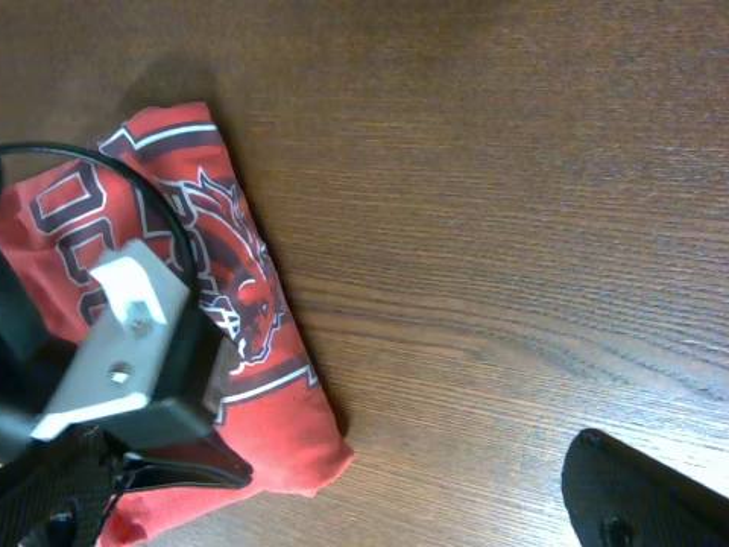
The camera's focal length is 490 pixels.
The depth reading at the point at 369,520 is 10.8 in.
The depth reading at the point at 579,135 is 8.1 in.
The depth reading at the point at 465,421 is 9.7 in.
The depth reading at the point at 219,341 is 7.2 in.
